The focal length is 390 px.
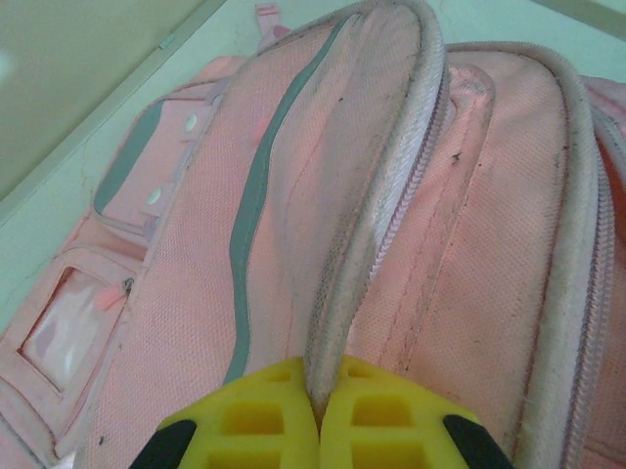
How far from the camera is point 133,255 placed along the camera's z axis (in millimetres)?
310

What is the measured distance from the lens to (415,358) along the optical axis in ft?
0.320

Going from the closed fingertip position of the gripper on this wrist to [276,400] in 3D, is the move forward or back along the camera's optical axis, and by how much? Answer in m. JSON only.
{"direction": "back", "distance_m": 0.023}

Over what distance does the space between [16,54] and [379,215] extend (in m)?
0.413

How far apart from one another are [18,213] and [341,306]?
1.399 ft

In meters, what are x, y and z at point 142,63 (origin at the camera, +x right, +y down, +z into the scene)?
(-0.196, -0.195, 0.437)

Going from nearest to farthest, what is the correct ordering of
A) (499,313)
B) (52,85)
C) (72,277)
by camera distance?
(499,313)
(72,277)
(52,85)

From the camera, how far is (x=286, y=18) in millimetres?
444

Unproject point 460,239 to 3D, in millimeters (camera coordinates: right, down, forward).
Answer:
(39, 2, 102)

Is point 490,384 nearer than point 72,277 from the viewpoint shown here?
Yes

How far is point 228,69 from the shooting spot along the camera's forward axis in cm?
39.6

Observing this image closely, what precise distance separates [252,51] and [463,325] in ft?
1.372

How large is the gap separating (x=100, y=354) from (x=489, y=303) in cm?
28.4

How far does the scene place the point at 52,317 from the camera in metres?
0.300

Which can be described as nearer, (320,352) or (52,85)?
(320,352)

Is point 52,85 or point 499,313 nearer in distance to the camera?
point 499,313

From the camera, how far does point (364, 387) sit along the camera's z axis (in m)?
0.073

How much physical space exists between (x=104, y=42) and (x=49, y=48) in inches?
2.25

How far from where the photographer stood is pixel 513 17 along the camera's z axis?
1.416 feet

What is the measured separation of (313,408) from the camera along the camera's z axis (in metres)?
0.067

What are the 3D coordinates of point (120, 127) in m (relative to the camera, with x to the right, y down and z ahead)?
(-0.204, -0.113, 0.404)

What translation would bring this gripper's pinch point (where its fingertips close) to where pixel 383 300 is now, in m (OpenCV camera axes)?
(0.016, -0.018, 0.004)

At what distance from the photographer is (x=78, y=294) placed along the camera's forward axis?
30.2cm

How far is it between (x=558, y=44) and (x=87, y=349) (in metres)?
0.544

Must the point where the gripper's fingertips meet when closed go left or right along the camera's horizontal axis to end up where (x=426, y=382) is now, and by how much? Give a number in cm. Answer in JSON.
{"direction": "right", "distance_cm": 2.6}

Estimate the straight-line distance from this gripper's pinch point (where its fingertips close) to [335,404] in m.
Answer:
0.026

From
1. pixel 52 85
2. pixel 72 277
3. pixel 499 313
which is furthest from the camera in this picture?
pixel 52 85
